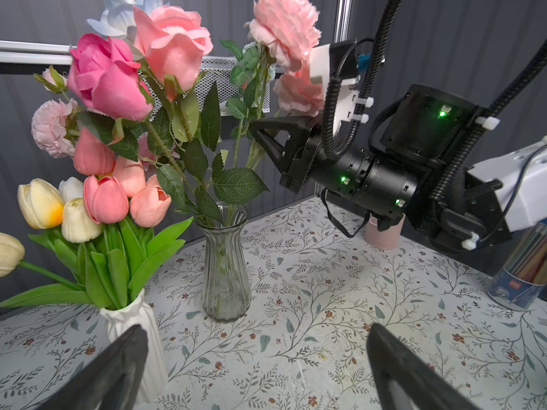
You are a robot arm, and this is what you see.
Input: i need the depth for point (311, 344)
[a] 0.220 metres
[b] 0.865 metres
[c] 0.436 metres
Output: c
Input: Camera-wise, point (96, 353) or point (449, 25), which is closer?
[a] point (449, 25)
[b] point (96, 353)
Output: b
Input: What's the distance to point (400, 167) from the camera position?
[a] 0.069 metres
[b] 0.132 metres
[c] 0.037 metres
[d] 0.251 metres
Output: d
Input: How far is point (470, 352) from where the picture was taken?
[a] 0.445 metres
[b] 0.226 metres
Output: a
